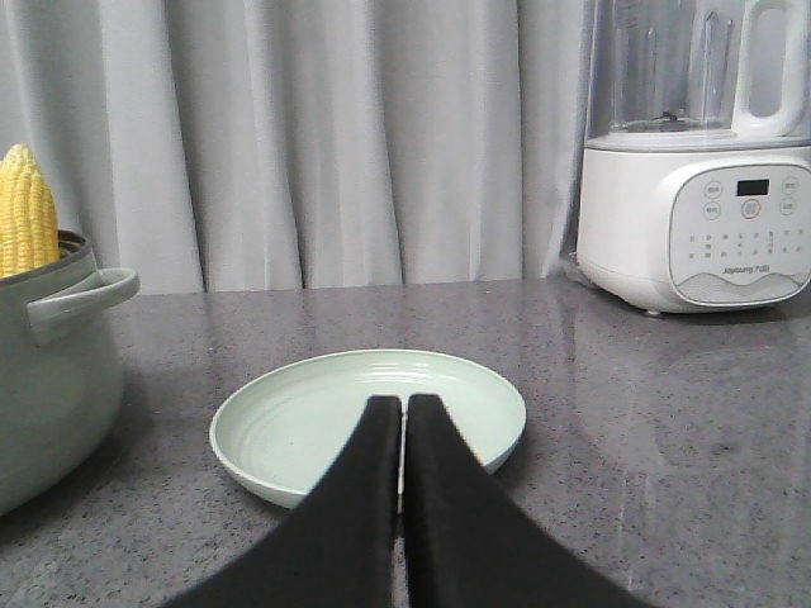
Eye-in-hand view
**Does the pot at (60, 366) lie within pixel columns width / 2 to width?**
no

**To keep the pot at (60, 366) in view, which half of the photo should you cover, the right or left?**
right

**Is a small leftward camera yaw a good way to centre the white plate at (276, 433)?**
yes

